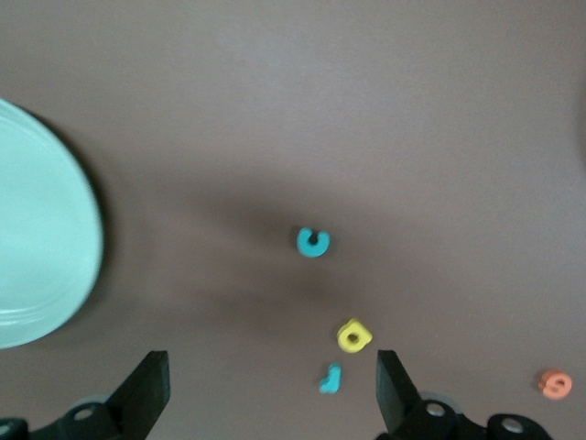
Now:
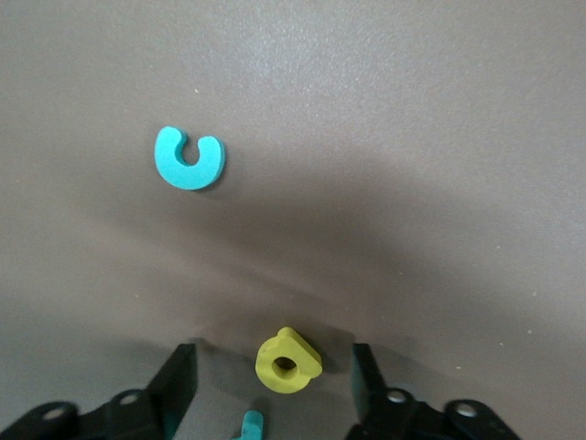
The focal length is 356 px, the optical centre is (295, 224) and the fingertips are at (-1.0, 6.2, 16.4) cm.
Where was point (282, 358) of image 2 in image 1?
[351, 334]
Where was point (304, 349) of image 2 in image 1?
[363, 329]
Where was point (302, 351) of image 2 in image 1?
[362, 330]
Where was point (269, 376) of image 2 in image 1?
[344, 344]
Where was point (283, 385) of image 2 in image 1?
[351, 348]
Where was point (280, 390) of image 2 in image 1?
[350, 351]
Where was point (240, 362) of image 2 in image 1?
[328, 337]
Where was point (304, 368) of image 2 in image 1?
[362, 338]
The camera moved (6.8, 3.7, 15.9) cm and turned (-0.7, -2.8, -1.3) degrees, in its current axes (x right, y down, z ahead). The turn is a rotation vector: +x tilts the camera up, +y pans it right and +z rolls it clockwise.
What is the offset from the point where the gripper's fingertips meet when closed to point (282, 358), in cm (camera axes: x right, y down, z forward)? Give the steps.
Same point in image 1: (351, 334)
Lens distortion: small
With the camera's turn undone = (351, 334) rotated by (0.7, 2.8, 1.3) degrees = (366, 332)
Disparity in x = 366 - 282 = 84 px
Pixels from centre = 366 - 295 = 71 px
Depth = (focal length · move right - pixels from centre · move ahead) / disparity = (356 · 6.8 - 71 · 15.9) / 84 = (2420.8 - 1128.9) / 84 = 1291.9 / 84 = 15.4 cm
Right of the camera = (x - centre x) · depth / focal length = (282 - 295) · 15.4 / 356 = -0.6 cm
Down from the camera = (y - centre y) · depth / focal length = (358 - 224) · 15.4 / 356 = 5.8 cm
From the fingertips = (right, down, depth) - fingertips = (-0.6, 5.8, 15.4) - (-1.0, 6.2, 16.4) = (0.4, -0.4, -1.0) cm
If I closed now, would that point be between the fingertips? yes
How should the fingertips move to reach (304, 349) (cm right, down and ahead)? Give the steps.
Same point in image 1: (363, 329)
Lens distortion: small
With the camera's turn undone = (363, 329) rotated by (0.7, 2.8, 1.3) degrees = (379, 327)
Disparity in x = 379 - 304 = 75 px
Pixels from centre = 379 - 295 = 84 px
Depth = (focal length · move right - pixels from centre · move ahead) / disparity = (356 · 6.8 - 84 · 15.9) / 75 = (2420.8 - 1335.6) / 75 = 1085.2 / 75 = 14.5 cm
Right of the camera = (x - centre x) · depth / focal length = (304 - 295) · 14.5 / 356 = 0.4 cm
Down from the camera = (y - centre y) · depth / focal length = (349 - 224) · 14.5 / 356 = 5.1 cm
From the fingertips = (right, down, depth) - fingertips = (0.4, 5.1, 14.5) - (-1.0, 6.2, 16.4) = (1.4, -1.1, -1.9) cm
If I closed now, would that point be between the fingertips? maybe
